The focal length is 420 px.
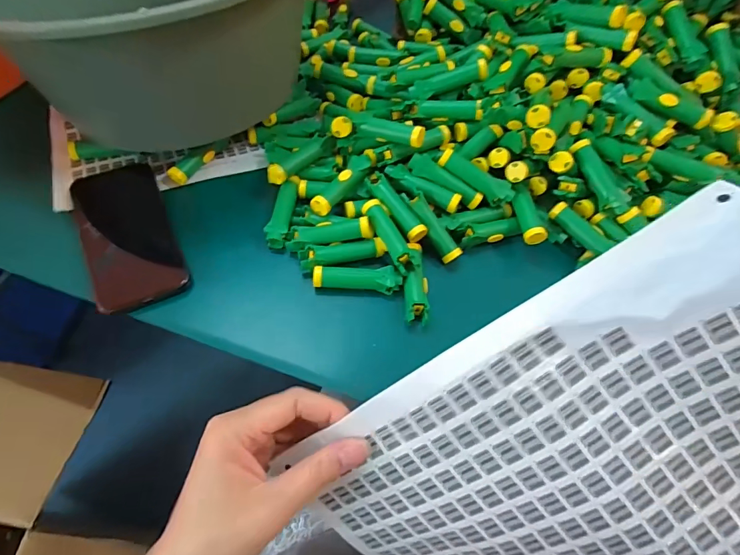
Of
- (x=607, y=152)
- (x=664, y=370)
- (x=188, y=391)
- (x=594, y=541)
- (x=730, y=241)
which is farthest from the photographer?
(x=188, y=391)

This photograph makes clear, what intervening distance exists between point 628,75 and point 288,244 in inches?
15.46

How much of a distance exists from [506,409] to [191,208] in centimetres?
36.2

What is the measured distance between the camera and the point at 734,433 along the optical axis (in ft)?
0.719

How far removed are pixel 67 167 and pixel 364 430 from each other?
0.427 m

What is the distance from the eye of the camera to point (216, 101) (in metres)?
0.401

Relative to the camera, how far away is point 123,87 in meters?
0.374

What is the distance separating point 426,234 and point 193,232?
9.11 inches

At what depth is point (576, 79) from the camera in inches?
18.11

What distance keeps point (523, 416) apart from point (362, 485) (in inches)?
4.22

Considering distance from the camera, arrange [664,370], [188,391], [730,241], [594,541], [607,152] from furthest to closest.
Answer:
[188,391], [607,152], [594,541], [664,370], [730,241]

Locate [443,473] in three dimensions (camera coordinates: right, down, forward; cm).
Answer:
(4.2, 11.2, 24.1)

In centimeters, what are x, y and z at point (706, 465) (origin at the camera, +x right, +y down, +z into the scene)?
(17.6, 9.9, 22.5)

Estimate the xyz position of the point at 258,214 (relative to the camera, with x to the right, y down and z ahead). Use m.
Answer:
(-0.118, -0.067, 0.444)

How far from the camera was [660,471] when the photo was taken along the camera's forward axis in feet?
0.737

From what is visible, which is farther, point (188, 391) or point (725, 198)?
point (188, 391)

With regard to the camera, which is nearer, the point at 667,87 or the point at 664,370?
the point at 664,370

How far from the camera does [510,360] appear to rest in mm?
216

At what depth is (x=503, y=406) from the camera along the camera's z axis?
0.221 m

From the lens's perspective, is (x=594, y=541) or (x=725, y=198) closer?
(x=725, y=198)

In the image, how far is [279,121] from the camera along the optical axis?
0.477 metres

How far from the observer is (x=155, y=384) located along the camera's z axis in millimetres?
909

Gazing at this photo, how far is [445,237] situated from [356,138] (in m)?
0.139
